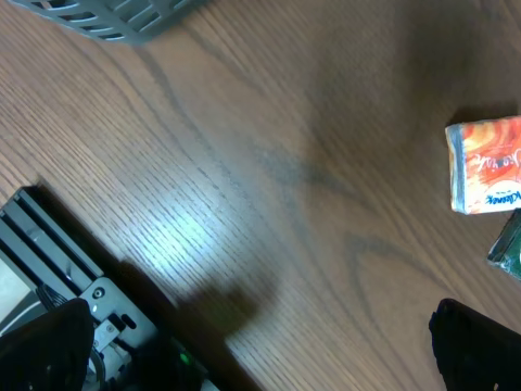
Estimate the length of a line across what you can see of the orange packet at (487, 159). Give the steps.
Real size ~ 7.1 cm
Endpoints: (484, 121), (492, 211)
Apparent size = sqrt((492 - 484)**2 + (211 - 121)**2) = 90 px
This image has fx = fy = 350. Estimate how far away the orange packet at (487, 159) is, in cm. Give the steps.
Depth = focal length * real size / apparent size = 350 * 7.1 / 90 = 27.6 cm
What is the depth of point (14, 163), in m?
0.32
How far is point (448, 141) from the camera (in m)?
0.29
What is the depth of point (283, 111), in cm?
30.7
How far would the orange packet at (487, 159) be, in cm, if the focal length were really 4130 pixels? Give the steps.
Depth = focal length * real size / apparent size = 4130 * 7.1 / 90 = 325.8 cm
